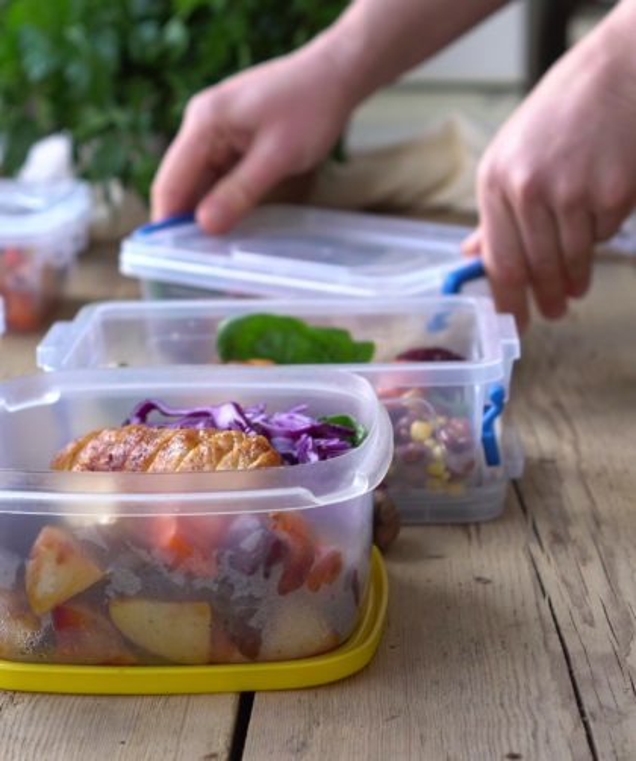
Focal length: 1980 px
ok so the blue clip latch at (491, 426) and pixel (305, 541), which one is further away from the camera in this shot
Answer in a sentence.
Looking at the blue clip latch at (491, 426) and pixel (305, 541), the one further back is the blue clip latch at (491, 426).
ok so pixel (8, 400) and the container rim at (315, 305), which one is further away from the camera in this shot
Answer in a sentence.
Looking at pixel (8, 400) and the container rim at (315, 305), the one further back is the container rim at (315, 305).
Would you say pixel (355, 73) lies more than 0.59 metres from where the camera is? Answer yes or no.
yes
